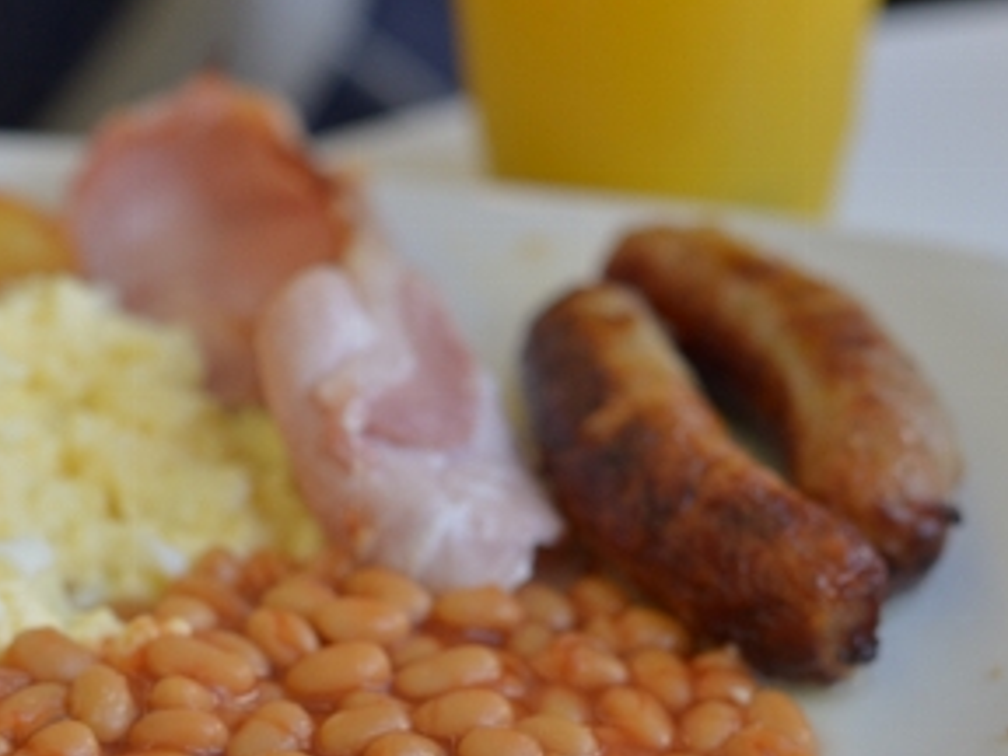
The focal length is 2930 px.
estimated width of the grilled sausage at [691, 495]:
25 millimeters.
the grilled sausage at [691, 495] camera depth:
413 millimeters.
